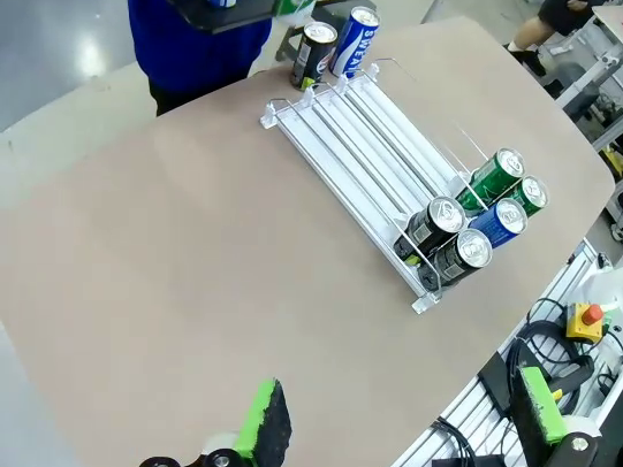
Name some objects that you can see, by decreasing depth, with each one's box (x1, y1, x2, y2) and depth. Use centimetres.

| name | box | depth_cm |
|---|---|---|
| red emergency stop button | [582, 304, 605, 326] | 79.1 |
| white wire rack | [261, 62, 472, 313] | 64.7 |
| blue soda can | [329, 7, 380, 78] | 60.7 |
| green soda can | [456, 148, 524, 212] | 56.6 |
| black soda can | [290, 22, 337, 91] | 56.3 |
| green soda can | [509, 176, 548, 217] | 55.6 |
| blue soda can | [469, 198, 527, 248] | 52.2 |
| black soda can | [394, 197, 466, 266] | 50.6 |
| black soda can | [418, 229, 493, 291] | 50.3 |

